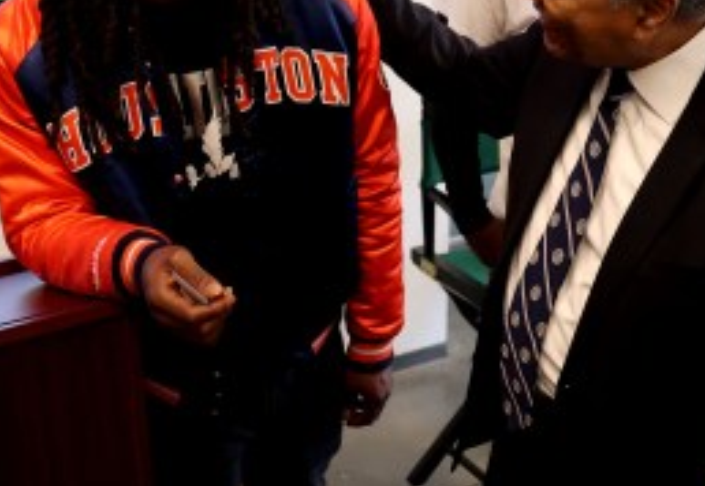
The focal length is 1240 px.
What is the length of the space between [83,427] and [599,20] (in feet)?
2.61

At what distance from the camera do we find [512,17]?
2533mm

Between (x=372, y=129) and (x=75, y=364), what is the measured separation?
0.61 meters

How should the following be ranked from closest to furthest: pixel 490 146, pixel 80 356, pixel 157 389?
1. pixel 80 356
2. pixel 157 389
3. pixel 490 146

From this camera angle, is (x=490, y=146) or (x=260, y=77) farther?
(x=490, y=146)

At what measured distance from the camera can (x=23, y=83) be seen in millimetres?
1702

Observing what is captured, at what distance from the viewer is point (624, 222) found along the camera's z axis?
1.50 meters

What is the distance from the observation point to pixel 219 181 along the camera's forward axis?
1.74m

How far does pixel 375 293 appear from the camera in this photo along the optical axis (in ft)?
6.49

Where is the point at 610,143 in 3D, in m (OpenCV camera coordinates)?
(0.33, -0.13, 1.57)

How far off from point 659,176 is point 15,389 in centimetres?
81

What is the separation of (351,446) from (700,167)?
6.68 ft

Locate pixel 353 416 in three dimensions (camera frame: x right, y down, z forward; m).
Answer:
(0.00, 0.29, 2.08)

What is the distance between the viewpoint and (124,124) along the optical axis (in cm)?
169

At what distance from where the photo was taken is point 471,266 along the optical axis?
2.96 metres

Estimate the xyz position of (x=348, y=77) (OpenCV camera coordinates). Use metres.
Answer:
(-0.01, -0.24, 1.80)

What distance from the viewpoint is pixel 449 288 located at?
9.47ft

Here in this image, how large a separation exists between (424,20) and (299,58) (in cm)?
26

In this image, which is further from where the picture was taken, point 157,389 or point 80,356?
point 157,389

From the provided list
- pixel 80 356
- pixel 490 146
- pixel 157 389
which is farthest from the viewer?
pixel 490 146

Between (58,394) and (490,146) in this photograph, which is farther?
(490,146)

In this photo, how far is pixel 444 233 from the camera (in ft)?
12.3

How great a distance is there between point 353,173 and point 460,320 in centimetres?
223
